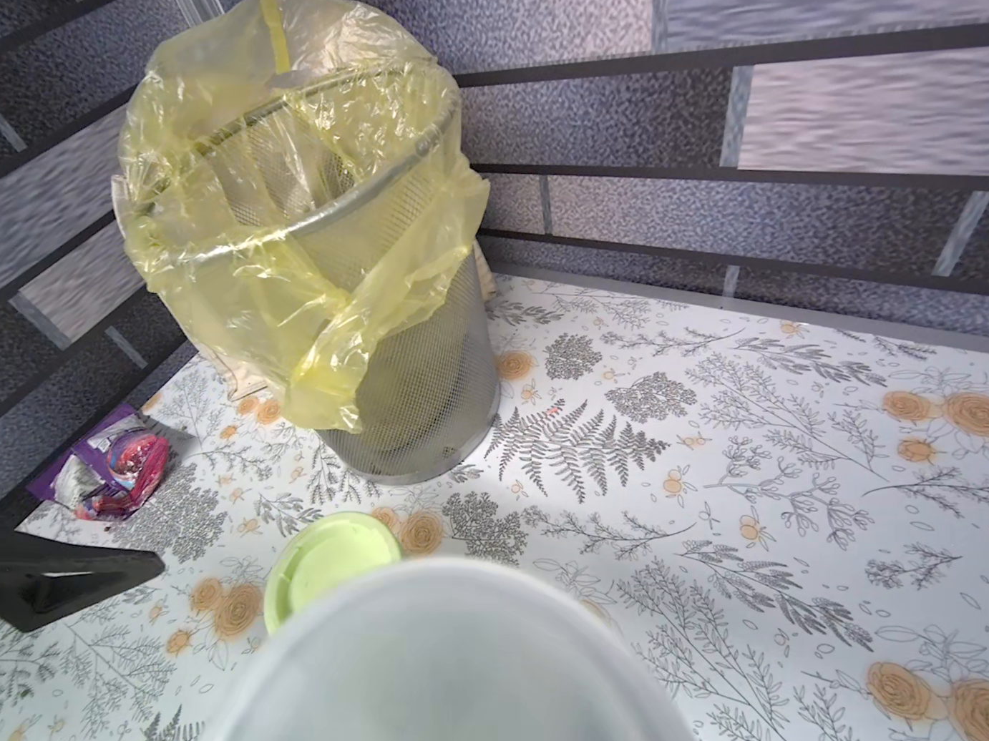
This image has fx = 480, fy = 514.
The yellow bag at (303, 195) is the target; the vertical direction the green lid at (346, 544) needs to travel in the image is up.
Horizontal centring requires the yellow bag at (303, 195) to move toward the right.
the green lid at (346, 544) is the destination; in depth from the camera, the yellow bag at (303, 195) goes closer
